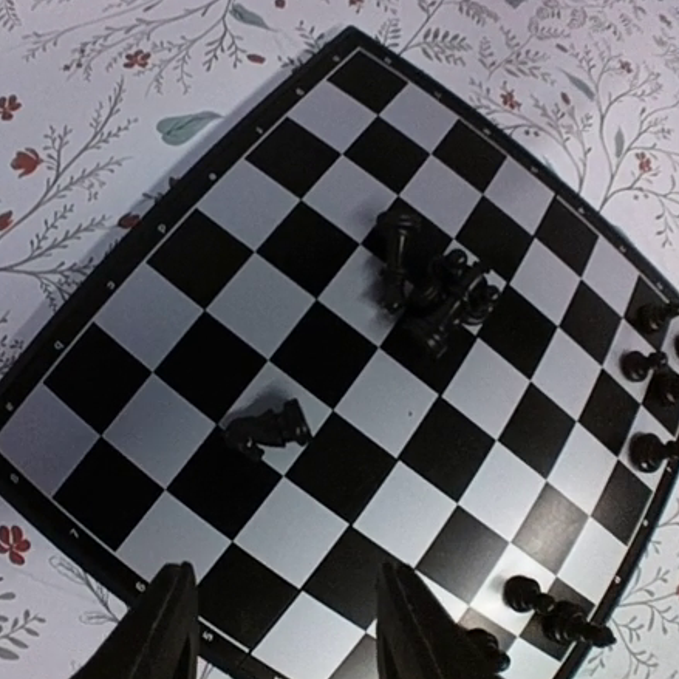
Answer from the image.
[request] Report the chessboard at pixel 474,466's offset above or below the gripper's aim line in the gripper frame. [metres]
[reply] The gripper's vertical error to the chessboard at pixel 474,466, expressed in its own frame, is 0.054 metres down.
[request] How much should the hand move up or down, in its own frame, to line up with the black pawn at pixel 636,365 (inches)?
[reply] The gripper's vertical error to the black pawn at pixel 636,365, expressed in its own frame, is 1.0 inches down.
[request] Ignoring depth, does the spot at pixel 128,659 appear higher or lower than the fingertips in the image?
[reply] In the image, the spot at pixel 128,659 appears lower than the fingertips.
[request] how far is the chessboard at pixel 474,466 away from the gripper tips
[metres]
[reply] Straight-line range from the fingertips to the chessboard at pixel 474,466: 0.133 metres.
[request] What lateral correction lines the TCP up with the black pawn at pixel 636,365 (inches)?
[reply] The lateral shift required before the jaws line up with the black pawn at pixel 636,365 is 6.6 inches right.
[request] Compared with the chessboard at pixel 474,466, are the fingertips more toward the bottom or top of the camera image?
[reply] The fingertips are closer to the bottom edge than the chessboard at pixel 474,466.
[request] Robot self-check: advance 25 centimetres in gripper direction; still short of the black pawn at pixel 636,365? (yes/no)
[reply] No.
